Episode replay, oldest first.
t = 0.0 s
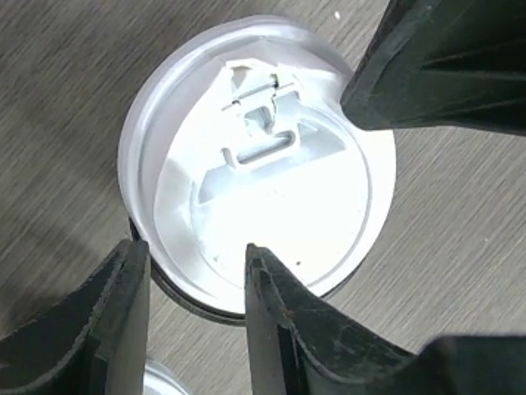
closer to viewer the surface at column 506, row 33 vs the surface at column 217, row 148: The surface at column 506, row 33
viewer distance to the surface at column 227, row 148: 166 millimetres
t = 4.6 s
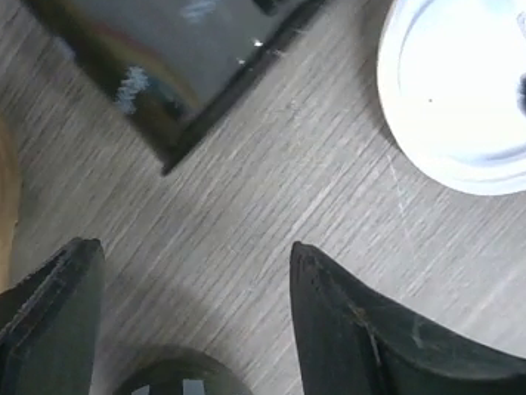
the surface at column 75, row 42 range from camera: 129 millimetres
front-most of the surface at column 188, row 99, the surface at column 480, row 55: The surface at column 188, row 99
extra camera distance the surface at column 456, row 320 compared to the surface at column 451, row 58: 39 millimetres
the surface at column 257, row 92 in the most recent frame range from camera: 203 millimetres
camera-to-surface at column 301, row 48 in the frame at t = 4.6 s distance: 200 millimetres
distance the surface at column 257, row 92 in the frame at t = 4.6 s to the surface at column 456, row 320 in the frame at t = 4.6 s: 124 millimetres
